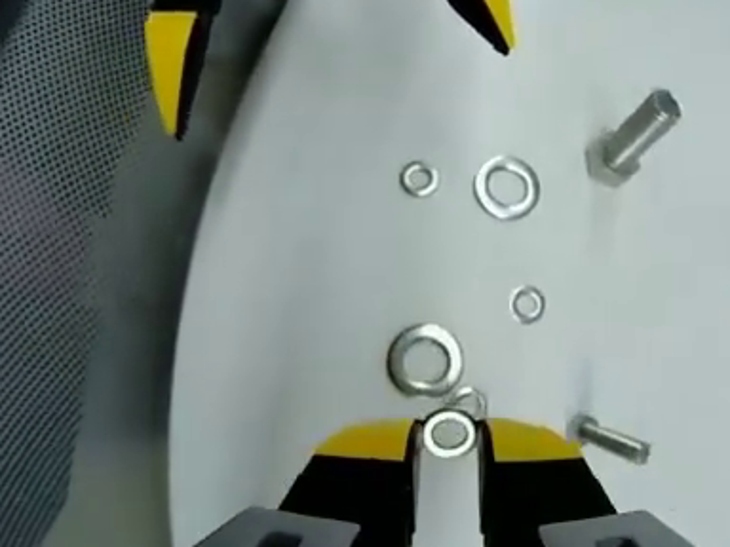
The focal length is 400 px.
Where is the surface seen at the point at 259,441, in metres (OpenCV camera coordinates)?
(-0.055, 0.084, 0.187)

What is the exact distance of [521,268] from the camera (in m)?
0.189

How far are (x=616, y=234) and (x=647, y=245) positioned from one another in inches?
0.83

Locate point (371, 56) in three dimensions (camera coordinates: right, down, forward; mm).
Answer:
(0, -131, 220)

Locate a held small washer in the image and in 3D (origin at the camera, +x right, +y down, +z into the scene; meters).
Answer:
(451,420), at (0.027, 0.049, 0.126)

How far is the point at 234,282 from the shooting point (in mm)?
203

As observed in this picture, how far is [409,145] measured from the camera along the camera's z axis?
206 mm

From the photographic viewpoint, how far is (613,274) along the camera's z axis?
0.183 meters

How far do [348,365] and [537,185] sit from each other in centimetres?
13.3

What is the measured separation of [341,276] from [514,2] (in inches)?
8.69

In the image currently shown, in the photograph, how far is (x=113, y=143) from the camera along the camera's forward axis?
0.592 feet

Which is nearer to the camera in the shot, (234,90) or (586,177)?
(586,177)

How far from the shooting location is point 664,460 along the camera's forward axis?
16.1cm

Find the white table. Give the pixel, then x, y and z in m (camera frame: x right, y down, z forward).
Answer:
(723, 255), at (0.218, -0.007, 0.176)

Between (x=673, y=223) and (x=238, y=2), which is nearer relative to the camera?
(x=673, y=223)

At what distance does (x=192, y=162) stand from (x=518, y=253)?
7.57 inches

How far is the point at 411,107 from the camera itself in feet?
0.691

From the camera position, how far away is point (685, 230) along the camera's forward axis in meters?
0.182

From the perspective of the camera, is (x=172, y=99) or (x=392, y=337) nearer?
(x=172, y=99)
